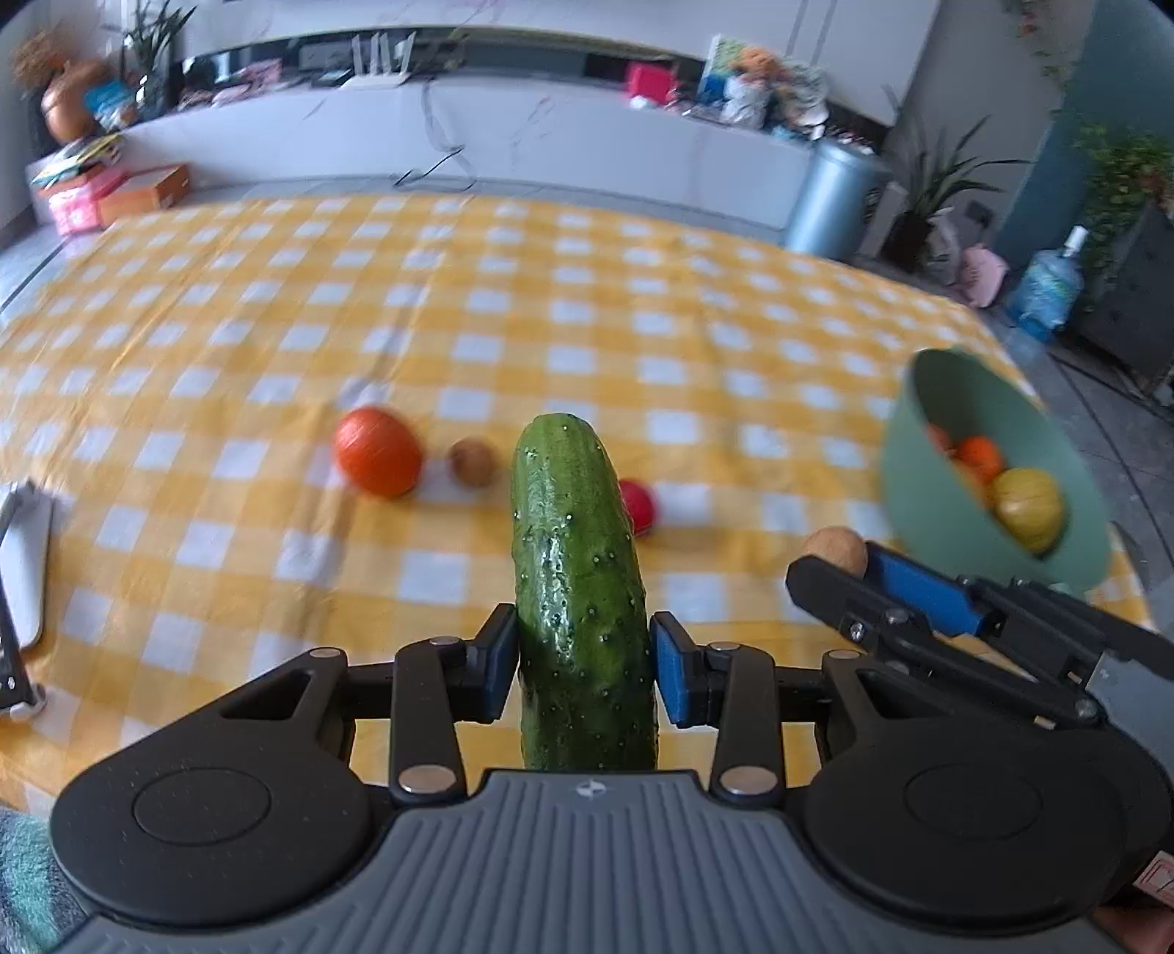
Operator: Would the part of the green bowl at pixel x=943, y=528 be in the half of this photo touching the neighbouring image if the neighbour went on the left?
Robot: no
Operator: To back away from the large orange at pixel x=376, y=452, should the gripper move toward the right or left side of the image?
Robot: right
